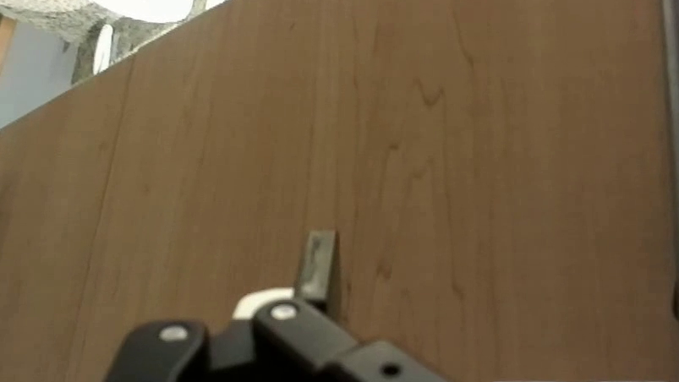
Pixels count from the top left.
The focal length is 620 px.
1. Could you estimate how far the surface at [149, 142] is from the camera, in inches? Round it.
~16 inches
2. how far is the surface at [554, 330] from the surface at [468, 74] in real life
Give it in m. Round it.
~0.09 meters
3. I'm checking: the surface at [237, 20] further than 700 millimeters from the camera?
no
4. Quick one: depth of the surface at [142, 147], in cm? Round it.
~40 centimeters
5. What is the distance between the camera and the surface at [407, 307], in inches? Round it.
~8 inches
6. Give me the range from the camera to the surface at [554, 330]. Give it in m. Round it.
~0.17 meters
